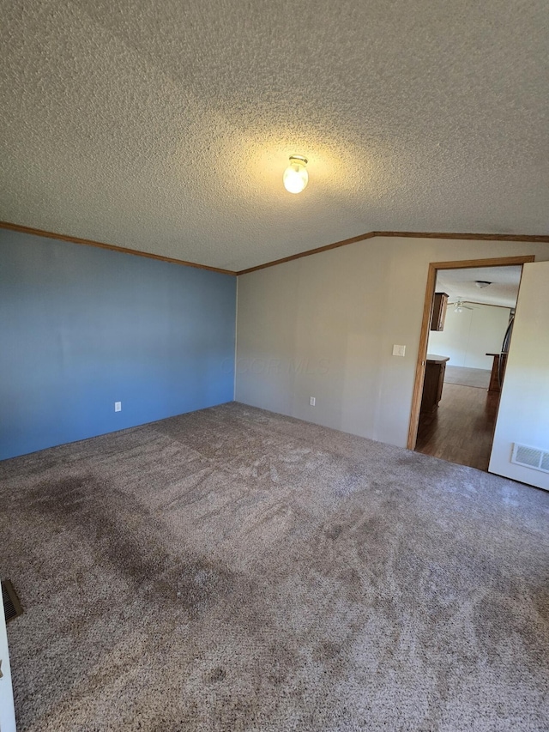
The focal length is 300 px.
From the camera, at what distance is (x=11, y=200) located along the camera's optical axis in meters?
2.27

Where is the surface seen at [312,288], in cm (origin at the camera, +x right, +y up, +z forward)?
(52, 106, 406)

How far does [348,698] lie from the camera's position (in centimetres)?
113

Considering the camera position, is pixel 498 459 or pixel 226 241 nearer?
pixel 498 459

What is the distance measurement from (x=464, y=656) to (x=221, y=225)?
138 inches

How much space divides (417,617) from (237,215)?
10.5 feet

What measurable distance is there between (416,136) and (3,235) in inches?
131

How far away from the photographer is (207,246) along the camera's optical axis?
3.56m

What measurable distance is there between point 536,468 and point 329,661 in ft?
8.47

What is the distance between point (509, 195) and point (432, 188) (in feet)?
1.64

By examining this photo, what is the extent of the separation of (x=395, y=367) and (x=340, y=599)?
8.25 feet

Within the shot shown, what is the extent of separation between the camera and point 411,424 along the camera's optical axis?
11.2 feet

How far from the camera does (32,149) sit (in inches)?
67.9

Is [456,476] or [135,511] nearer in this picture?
[135,511]

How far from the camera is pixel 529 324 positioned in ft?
8.59

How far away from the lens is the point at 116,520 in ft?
6.82

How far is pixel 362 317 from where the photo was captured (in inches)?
144

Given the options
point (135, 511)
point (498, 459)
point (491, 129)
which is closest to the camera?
point (491, 129)

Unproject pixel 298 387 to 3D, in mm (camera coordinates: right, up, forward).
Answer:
(359, -315, 4355)

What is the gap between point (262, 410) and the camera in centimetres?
474

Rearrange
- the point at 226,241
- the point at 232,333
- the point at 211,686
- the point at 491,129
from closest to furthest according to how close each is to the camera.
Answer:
1. the point at 211,686
2. the point at 491,129
3. the point at 226,241
4. the point at 232,333

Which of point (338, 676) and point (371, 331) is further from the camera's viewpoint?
point (371, 331)

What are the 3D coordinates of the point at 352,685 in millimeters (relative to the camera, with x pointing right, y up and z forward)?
(308, -1265, 1175)
